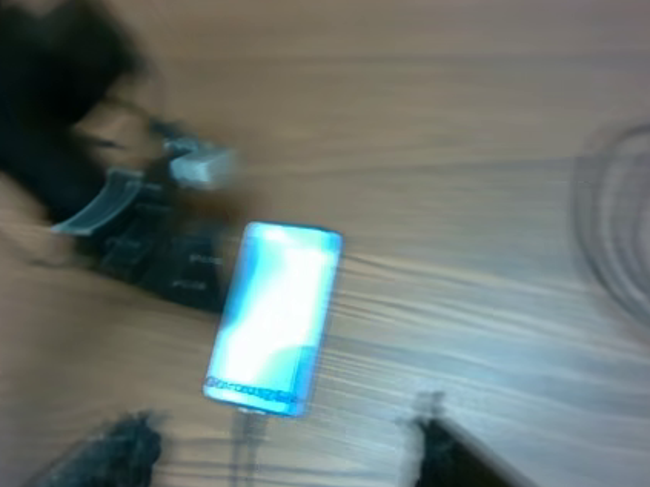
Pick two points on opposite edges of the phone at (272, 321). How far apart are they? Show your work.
Actual size ≈ 15.7 cm
Edges: (252, 409), (295, 227)
Size in pixels = √((295 - 252)² + (409 - 227)²) = 187 px
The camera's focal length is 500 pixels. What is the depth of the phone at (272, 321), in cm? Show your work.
Distance from the camera = focal length × actual size / size in pixels = 500 × 15.7 / 187 = 42.0 cm
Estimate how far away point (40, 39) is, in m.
0.281
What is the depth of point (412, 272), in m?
0.406
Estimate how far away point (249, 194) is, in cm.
47.4
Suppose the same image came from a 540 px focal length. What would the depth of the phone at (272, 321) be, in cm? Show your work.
Distance from the camera = focal length × actual size / size in pixels = 540 × 15.7 / 187 = 45.3 cm
